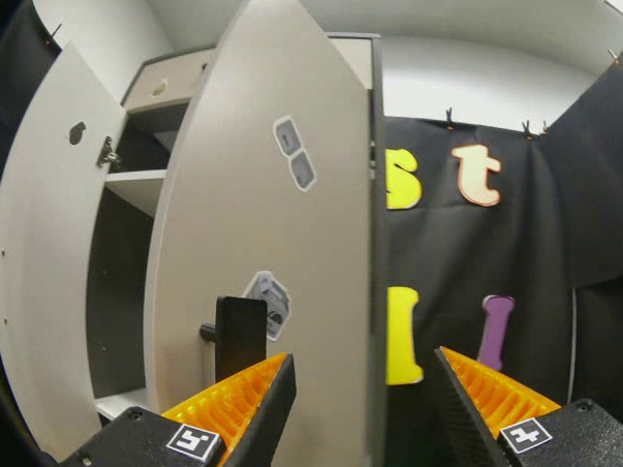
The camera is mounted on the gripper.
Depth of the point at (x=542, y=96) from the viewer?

1023 millimetres.

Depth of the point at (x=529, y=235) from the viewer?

803 millimetres.

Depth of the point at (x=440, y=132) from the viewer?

915 millimetres.

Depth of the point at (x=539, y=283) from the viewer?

753 millimetres.

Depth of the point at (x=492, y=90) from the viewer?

1061 millimetres.

